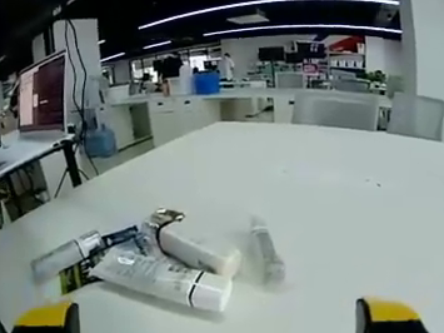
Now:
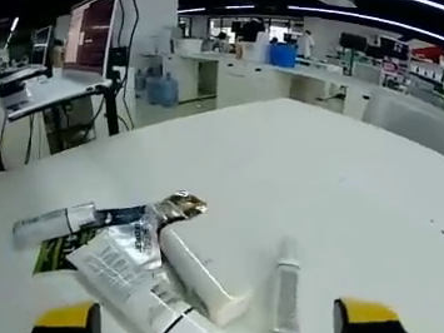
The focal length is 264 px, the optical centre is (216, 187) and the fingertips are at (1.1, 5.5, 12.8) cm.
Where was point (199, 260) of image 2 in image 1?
[194, 242]
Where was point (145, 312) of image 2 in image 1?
[171, 284]
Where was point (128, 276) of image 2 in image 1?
[147, 267]
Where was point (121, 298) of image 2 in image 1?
[149, 283]
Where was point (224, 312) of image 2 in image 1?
[227, 267]
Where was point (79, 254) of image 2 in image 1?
[100, 267]
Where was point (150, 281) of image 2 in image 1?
[165, 265]
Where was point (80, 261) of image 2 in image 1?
[103, 270]
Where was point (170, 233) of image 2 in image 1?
[167, 232]
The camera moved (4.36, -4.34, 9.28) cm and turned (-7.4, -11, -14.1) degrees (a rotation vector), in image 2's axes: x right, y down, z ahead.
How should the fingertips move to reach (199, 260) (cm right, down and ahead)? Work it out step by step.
Match in image 1: (194, 242)
Lens distortion: small
With the camera's turn undone = (194, 242) rotated by (7.4, 11, 14.1) degrees = (236, 207)
Parallax in y = 207 - 260 = -53 px
Pixels from centre = 207 - 187 = 20 px
Depth = (focal length * move down - pixels from centre * move ahead) / parallax = (264 * (-4.34) - 20 * 9.28) / (-53) = (-1145.76 - 185.6) / (-53) = -1331.36 / (-53) = 25.1 cm
Right of the camera ≈ -1.6 cm
Down from the camera ≈ 7.1 cm
From the fingertips = (right, down, depth) - fingertips = (-1.6, 7.1, 25.1) - (1.1, 5.5, 12.8) = (-2.7, 1.6, 12.3) cm
Between the fingers? no
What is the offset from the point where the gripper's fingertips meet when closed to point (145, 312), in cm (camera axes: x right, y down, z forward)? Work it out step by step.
Match in image 1: (171, 284)
Lens distortion: too large to triangulate
Depth by eye ≈ 19.8 cm
Right of the camera ≈ -5.9 cm
Down from the camera ≈ 10.5 cm
From the fingertips = (right, down, depth) - fingertips = (-5.9, 10.5, 19.8) - (1.1, 5.5, 12.8) = (-7.0, 5.0, 7.0) cm
Between the fingers? no
